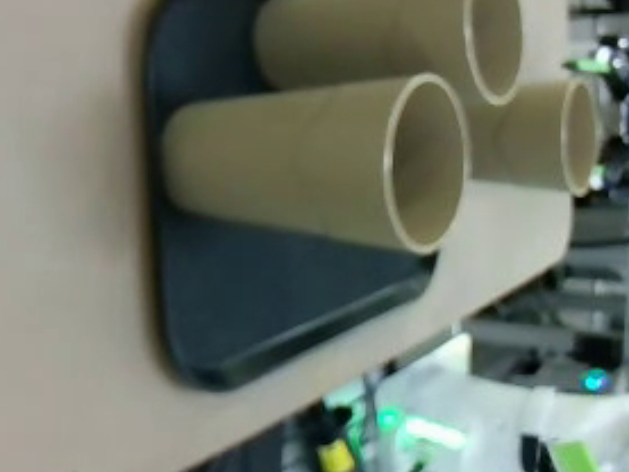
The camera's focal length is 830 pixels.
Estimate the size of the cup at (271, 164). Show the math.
Real size ≈ 16.6 cm
Edge pixels: (164, 164), (466, 164)
Size in pixels = 466 − 164 = 302 px
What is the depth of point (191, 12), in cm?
49.1
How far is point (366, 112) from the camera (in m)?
0.378
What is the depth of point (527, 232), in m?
0.929
